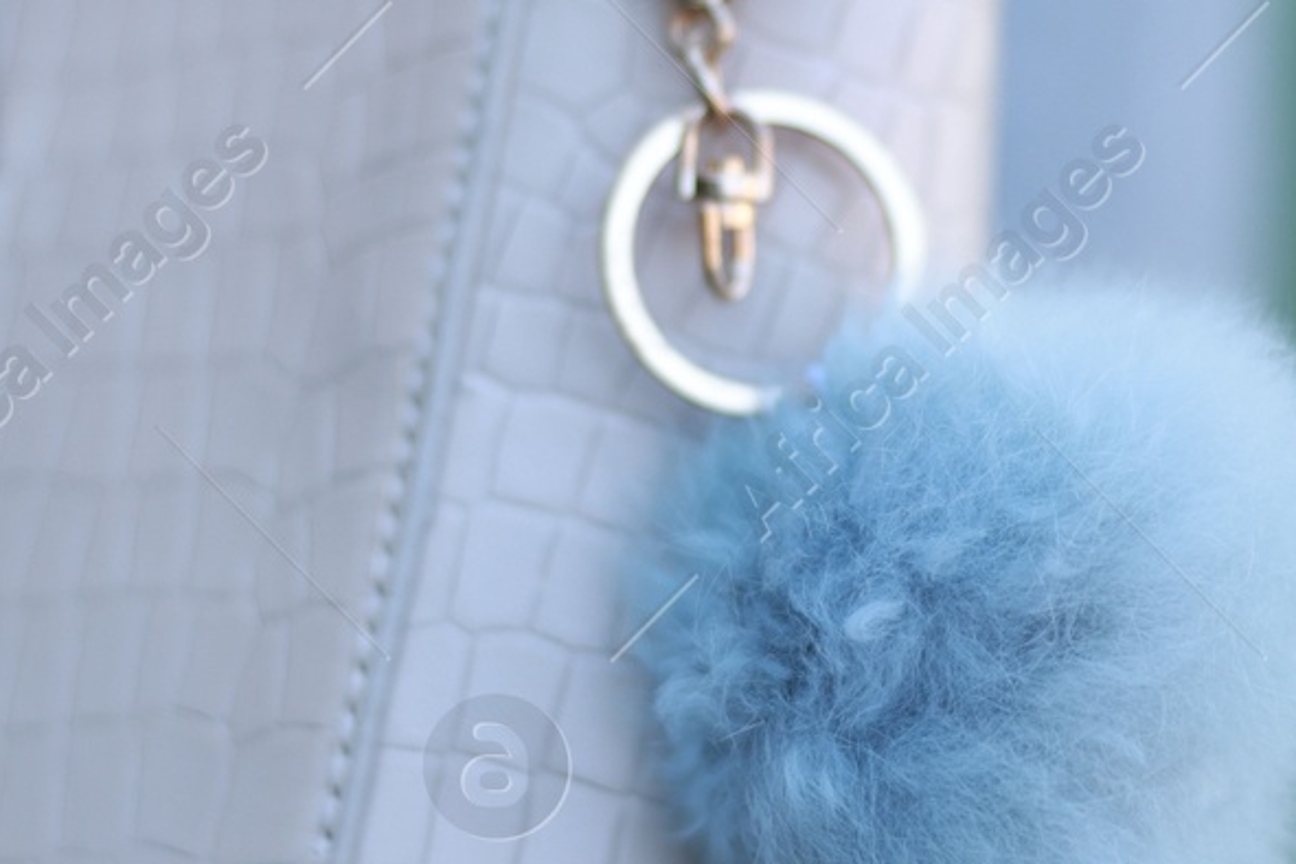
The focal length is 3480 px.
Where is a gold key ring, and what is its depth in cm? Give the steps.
Location: (667, 161)
Opposite edges: (612, 319), (878, 141)
Span in the image = sqrt((878 - 612)^2 + (319 - 141)^2) = 320 px
True span: about 3.1 cm
Depth = focal length * true span / span in the image = 3480 * 3.1 / 320 = 33.7 cm
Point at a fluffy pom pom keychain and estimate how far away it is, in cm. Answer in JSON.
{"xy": [976, 588], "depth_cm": 32.2}
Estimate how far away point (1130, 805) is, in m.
0.324
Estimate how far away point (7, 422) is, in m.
0.364
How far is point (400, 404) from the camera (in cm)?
33.5
